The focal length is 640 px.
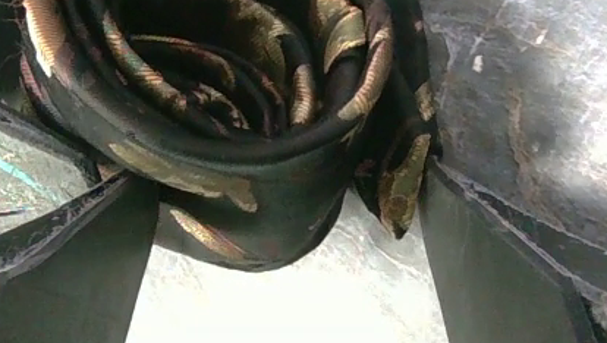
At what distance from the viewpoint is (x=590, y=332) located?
7.3cm

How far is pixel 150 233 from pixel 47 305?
58 mm

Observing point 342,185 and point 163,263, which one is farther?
point 163,263

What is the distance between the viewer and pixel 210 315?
22.9 cm

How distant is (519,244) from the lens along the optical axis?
0.322 ft

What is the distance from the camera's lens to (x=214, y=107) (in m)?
0.13

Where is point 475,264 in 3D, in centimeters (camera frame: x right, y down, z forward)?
(3.1, 1.6, 11.6)

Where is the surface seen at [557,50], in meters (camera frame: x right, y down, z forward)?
(0.053, -0.025, 0.130)

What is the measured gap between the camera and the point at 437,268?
145 millimetres

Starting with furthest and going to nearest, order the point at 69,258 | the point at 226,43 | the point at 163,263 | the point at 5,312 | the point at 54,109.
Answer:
the point at 163,263 → the point at 226,43 → the point at 54,109 → the point at 69,258 → the point at 5,312

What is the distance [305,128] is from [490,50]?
51 mm

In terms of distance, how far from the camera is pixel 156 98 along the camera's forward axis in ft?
0.38

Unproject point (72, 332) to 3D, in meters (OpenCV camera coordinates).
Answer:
(-0.038, 0.026, 0.106)

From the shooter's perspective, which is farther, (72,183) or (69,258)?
(72,183)

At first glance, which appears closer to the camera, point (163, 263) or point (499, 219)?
point (499, 219)

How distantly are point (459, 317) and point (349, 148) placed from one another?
0.04 meters

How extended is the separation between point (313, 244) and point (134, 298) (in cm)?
4.3

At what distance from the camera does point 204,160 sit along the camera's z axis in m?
0.11

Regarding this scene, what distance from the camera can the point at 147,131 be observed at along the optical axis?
11.2 centimetres

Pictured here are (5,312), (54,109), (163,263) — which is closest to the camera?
(5,312)

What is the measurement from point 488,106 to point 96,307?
9.2 cm

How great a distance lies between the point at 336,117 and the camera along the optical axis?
11.8 centimetres

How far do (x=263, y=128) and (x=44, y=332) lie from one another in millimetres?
62
